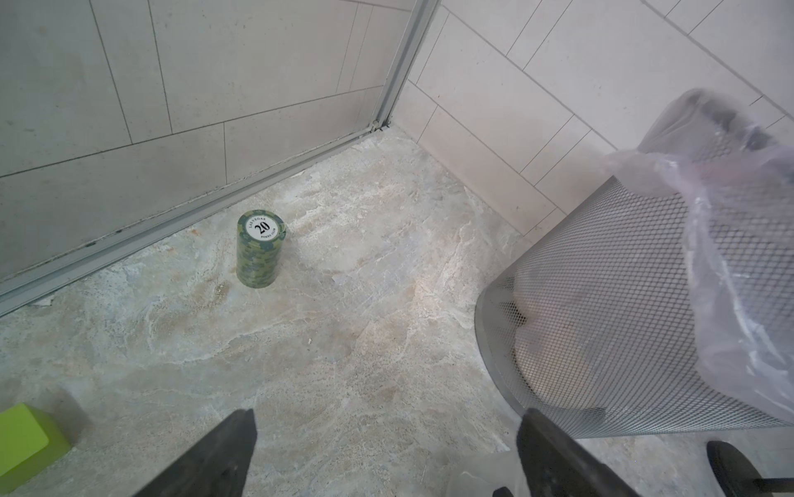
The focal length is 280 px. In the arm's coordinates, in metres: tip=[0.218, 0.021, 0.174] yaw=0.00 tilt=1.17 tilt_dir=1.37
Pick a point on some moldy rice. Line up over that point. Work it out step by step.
Moldy rice: pixel (553, 366)
Going straight down, the gripper lands at: (294, 459)
Error right in the picture ≈ 0.273 m
Error up in the picture ≈ 0.086 m
Picture right, in the arm's axes = (cos(yaw), sin(yaw)) = (cos(0.00), sin(0.00)) = (1.000, 0.000)
Picture up, in the arm's axes = (-sin(yaw), cos(yaw)) = (0.000, 1.000)
Move = error right × picture right + error up × picture up = 0.273 × (1.000, 0.000) + 0.086 × (0.000, 1.000) = (0.273, 0.086) m
Goal = tip + move = (0.218, 0.021) + (0.273, 0.086) = (0.491, 0.107) m
Distance to move = √(0.273² + 0.086²) = 0.286 m
Lined up already (within 0.02 m)? 0.286 ≥ 0.02, so no
